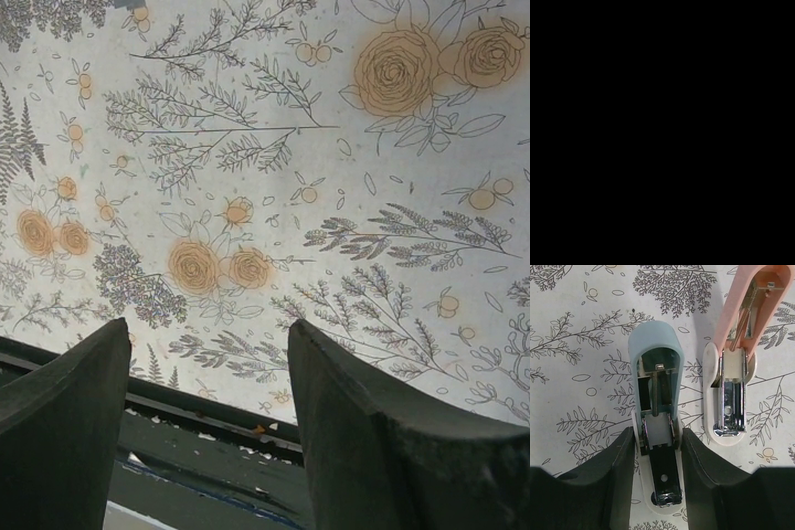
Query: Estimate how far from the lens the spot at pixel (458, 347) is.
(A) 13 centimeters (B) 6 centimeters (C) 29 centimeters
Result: C
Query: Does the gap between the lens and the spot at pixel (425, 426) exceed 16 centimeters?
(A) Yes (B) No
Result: B
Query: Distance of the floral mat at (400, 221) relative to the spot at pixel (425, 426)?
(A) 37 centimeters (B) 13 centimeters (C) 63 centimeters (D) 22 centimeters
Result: D
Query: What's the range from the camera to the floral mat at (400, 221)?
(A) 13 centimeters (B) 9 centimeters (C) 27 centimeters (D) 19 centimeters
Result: C
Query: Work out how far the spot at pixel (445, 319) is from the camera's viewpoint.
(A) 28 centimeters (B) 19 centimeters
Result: A
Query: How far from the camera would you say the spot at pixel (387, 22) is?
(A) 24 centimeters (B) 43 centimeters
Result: A
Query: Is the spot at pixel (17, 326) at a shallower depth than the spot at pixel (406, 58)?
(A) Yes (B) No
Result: B
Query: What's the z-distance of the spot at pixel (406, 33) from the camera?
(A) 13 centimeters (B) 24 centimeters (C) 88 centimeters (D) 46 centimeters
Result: B
